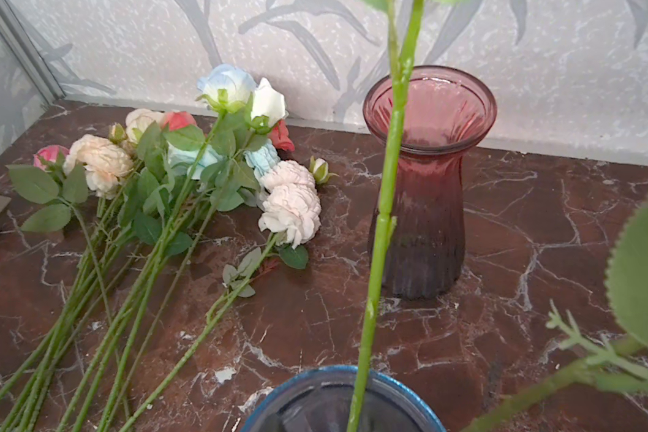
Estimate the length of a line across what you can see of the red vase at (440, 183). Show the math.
Physical span ≈ 21.2 cm
Edges: (425, 297), (456, 70)
Span in pixels = √((456 - 425)² + (297 - 70)²) = 229 px
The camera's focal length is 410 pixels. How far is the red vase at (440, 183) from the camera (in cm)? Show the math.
Distance = focal length · physical span / span in pixels = 410 · 21.2 / 229 = 38.0 cm
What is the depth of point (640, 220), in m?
0.090
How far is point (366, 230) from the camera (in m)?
0.520
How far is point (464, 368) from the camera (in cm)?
40.2
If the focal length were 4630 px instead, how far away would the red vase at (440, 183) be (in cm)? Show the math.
Distance = focal length · physical span / span in pixels = 4630 · 21.2 / 229 = 428.6 cm
